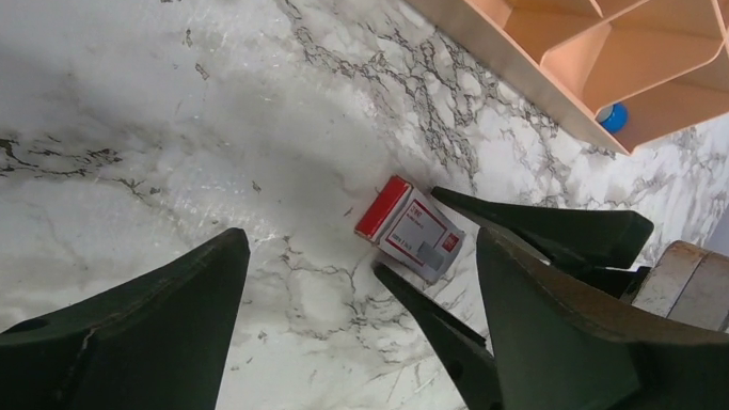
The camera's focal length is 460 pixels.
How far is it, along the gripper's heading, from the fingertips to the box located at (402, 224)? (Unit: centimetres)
5.7 centimetres
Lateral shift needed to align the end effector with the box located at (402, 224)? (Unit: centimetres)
right: 1.8 centimetres
